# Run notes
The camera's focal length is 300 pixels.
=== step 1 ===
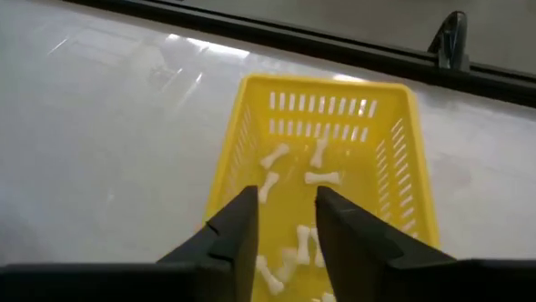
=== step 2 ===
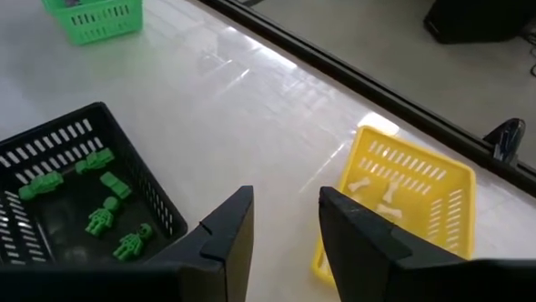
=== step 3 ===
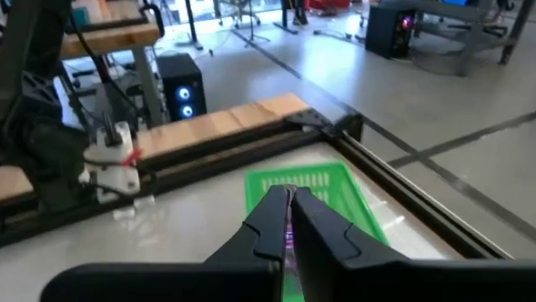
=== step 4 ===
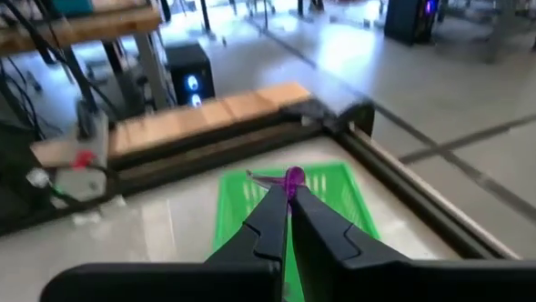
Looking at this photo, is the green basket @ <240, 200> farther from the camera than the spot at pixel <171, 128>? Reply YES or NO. NO
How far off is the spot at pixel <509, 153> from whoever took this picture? 157.9 centimeters
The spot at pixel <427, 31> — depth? 290.6 centimeters
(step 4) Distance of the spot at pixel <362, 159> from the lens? 34.7 centimeters
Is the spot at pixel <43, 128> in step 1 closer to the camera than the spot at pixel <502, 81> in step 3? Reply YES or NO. YES
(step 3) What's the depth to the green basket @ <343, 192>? 32.4 centimeters
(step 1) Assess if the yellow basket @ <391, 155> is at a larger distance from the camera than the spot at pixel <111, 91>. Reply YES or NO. NO
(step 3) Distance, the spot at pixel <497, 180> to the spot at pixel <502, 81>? 149.4 centimeters
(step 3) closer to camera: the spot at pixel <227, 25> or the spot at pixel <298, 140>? The spot at pixel <298, 140>
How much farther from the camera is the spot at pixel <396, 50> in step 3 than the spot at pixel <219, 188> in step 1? 292.0 centimeters
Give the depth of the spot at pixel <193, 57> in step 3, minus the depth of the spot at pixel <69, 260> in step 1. 330.5 centimeters
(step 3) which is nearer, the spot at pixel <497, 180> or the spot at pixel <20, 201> The spot at pixel <20, 201>
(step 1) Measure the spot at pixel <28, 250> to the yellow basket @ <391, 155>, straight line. 25.6 centimeters
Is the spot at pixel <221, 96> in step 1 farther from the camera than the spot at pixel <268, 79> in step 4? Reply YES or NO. NO
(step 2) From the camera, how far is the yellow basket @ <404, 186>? 30.9 centimeters
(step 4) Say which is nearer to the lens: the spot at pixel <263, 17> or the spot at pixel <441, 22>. The spot at pixel <441, 22>
